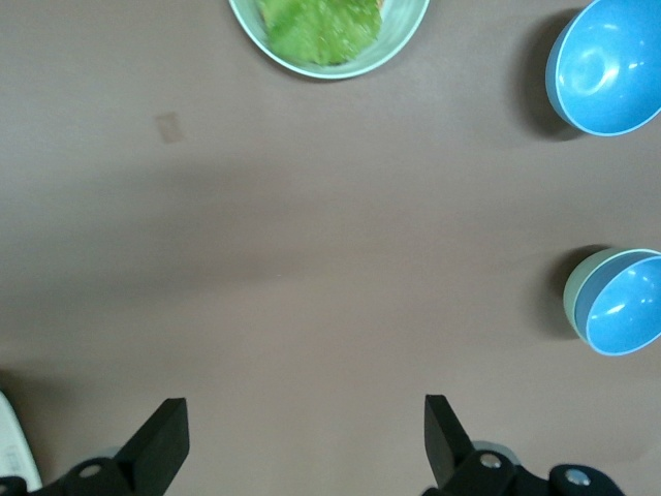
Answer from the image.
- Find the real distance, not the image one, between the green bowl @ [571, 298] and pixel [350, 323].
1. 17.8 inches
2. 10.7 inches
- 2. 10.7 inches
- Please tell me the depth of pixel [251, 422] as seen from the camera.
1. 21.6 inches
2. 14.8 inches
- 1. 21.6 inches
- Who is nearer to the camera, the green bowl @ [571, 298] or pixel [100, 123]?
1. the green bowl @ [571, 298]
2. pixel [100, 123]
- 2. pixel [100, 123]
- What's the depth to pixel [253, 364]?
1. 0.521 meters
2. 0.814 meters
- 1. 0.521 meters
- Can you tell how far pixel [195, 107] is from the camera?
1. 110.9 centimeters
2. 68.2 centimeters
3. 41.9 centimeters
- 3. 41.9 centimeters
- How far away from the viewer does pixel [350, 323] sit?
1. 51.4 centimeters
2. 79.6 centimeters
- 1. 51.4 centimeters
